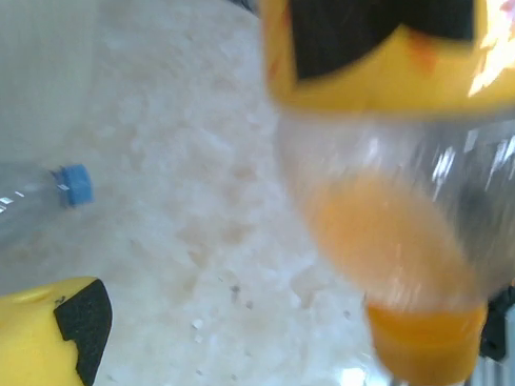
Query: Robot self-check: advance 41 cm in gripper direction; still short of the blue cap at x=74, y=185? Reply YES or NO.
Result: NO.
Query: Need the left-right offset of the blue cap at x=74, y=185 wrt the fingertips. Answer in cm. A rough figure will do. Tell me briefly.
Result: Best guess: 18 cm left.
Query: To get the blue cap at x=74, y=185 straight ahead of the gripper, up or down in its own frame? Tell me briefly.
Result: It's down.
